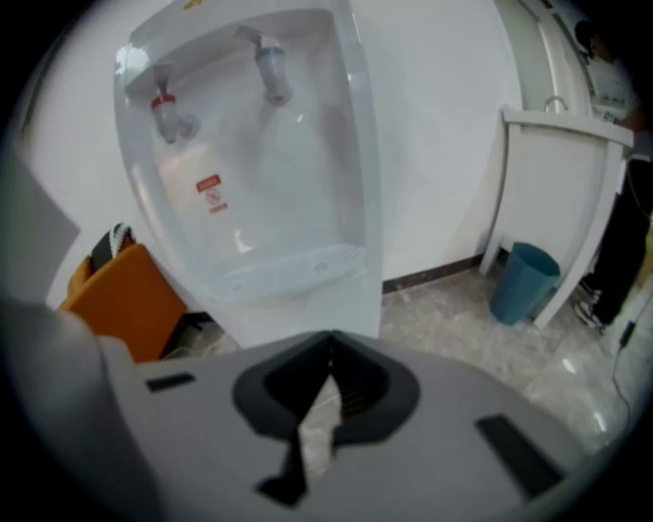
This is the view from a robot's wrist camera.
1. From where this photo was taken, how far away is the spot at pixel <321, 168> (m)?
0.161 metres
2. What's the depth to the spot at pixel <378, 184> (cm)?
15.2 centimetres
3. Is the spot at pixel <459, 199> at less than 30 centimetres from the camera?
no
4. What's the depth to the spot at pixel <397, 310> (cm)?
60.9 centimetres
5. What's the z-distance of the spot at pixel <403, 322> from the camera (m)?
0.555 metres
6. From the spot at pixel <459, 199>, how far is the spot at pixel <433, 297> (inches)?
17.3 inches
